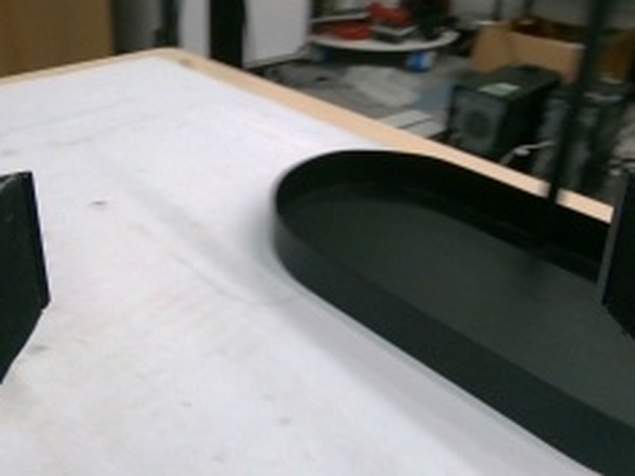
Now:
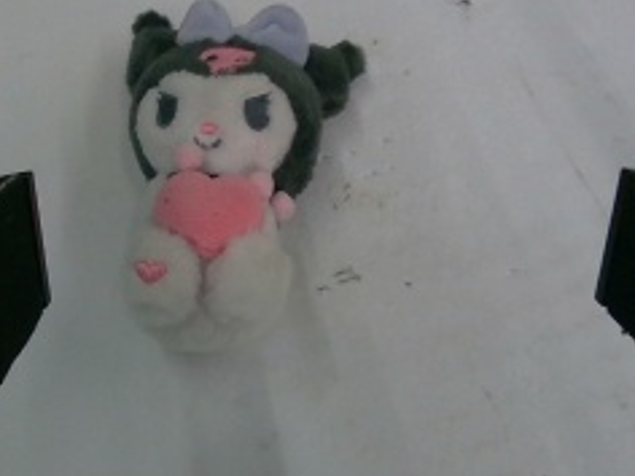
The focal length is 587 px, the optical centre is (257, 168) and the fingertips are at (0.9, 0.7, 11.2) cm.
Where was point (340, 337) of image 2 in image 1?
[36, 381]
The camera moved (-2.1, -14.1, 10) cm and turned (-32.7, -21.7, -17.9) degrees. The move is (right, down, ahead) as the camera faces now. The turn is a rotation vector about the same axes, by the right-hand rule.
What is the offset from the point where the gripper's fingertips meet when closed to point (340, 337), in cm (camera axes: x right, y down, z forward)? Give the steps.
Same point in image 1: (36, 381)
Lens distortion: small
With the camera's turn undone = (36, 381) rotated by (32.7, 21.7, 17.9) degrees = (273, -4)
Parallax in y = -4 - 337 = -341 px
Pixels from centre = -4 - 168 = -172 px
Depth = (focal length * move down - pixels from centre * move ahead) / parallax = (587 * (-14.1) - (-172) * 10) / (-341) = (-8276.7 - (-1720)) / (-341) = -6556.7 / (-341) = 19.2 cm
Right of the camera = (x - centre x) * depth / focal length = (340 - 257) * 19.2 / 587 = 2.7 cm
Down from the camera = (y - centre y) * depth / focal length = (337 - 168) * 19.2 / 587 = 5.5 cm
From the fingertips = (right, down, depth) - fingertips = (2.7, 5.5, 19.2) - (0.9, 0.7, 11.2) = (1.8, 4.8, 8.0) cm
Between the fingers? no
